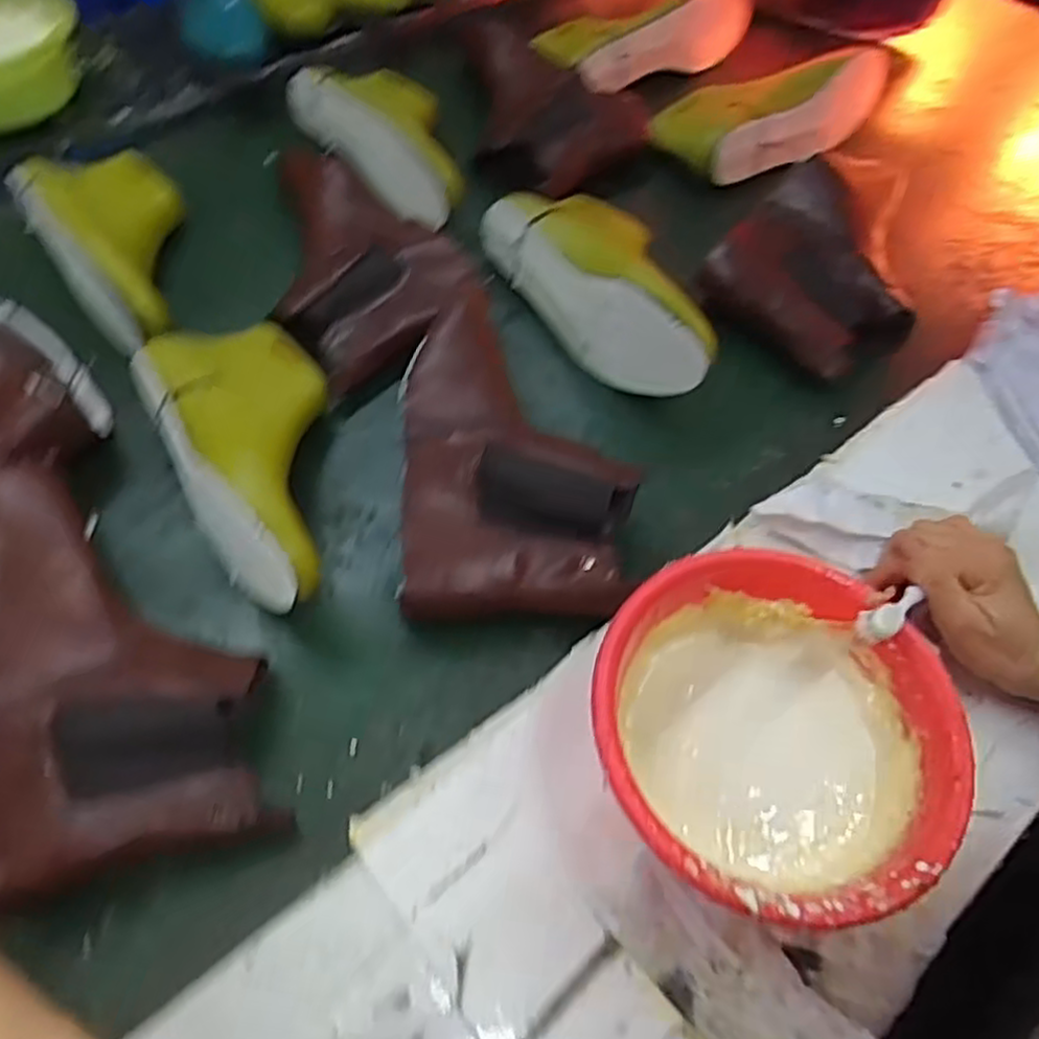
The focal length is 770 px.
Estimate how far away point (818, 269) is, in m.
0.67
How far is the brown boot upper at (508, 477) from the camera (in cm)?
55.5
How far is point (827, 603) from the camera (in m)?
0.39
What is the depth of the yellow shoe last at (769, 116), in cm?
82.3
